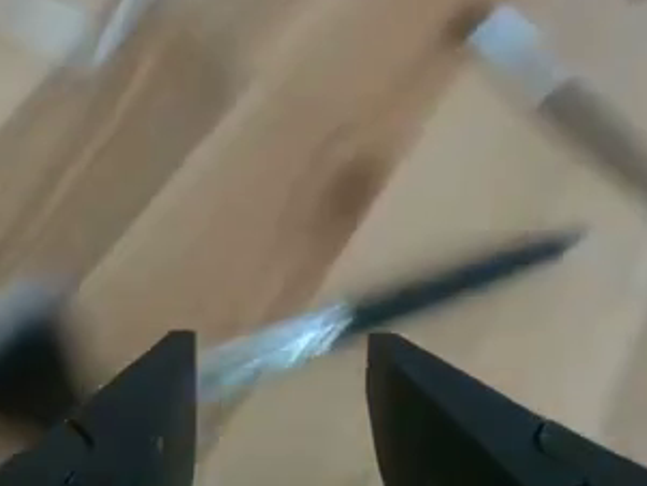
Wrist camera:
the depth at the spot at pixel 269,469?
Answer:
6.0 in from the camera.
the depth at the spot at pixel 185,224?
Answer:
6.1 in from the camera.
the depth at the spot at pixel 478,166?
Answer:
7.8 in from the camera.
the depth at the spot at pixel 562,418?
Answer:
7.6 in from the camera.
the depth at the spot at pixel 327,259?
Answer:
6.7 in from the camera.
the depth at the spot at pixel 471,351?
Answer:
7.2 in from the camera.
